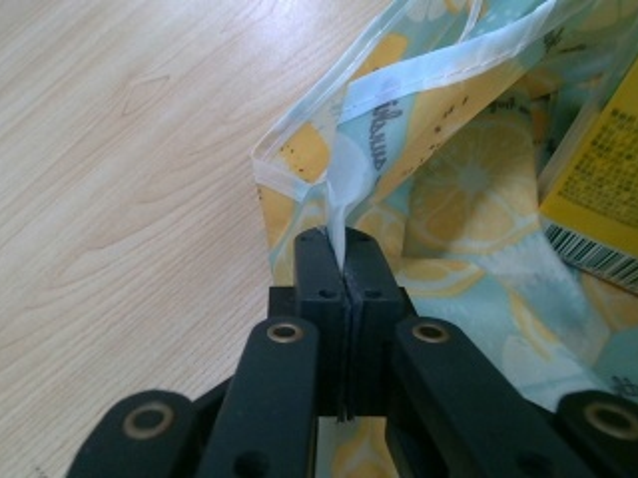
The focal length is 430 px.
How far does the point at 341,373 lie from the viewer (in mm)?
83

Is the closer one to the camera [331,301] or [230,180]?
[331,301]

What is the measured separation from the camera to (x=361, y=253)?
0.096m

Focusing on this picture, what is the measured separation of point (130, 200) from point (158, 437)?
0.518ft

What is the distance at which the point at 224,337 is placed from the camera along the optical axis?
0.517ft

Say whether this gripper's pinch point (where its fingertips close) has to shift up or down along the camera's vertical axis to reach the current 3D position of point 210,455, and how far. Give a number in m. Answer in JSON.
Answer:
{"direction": "down", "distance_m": 0.017}

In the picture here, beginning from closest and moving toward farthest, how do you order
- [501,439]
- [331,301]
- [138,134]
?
1. [501,439]
2. [331,301]
3. [138,134]

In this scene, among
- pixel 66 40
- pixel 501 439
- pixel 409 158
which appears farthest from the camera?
pixel 66 40

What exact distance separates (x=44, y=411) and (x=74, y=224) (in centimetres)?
8.0

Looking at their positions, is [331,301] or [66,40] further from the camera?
[66,40]

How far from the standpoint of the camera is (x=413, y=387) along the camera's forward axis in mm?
66

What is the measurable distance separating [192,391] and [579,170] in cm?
13.6

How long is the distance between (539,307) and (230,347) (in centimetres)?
10.0

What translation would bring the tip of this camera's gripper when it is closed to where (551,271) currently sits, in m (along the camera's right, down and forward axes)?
(0.062, 0.001, 0.008)

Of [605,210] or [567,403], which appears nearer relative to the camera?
[567,403]

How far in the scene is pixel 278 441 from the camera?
5.0 cm

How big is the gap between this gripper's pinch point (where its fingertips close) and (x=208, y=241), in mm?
77

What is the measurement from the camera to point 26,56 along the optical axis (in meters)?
0.248

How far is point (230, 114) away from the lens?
0.661 feet

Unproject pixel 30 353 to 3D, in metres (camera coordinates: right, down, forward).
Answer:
(-0.117, 0.047, 0.167)

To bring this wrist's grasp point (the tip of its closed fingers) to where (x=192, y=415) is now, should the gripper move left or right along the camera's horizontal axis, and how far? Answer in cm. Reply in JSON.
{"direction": "left", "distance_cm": 1.8}

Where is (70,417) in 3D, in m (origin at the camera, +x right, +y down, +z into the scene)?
(-0.092, 0.066, 0.153)

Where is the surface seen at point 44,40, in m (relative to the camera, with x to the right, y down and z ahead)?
(-0.168, -0.122, 0.251)

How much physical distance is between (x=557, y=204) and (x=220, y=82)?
0.521ft

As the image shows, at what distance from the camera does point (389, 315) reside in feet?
0.260

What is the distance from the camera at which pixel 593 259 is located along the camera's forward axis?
12.5cm
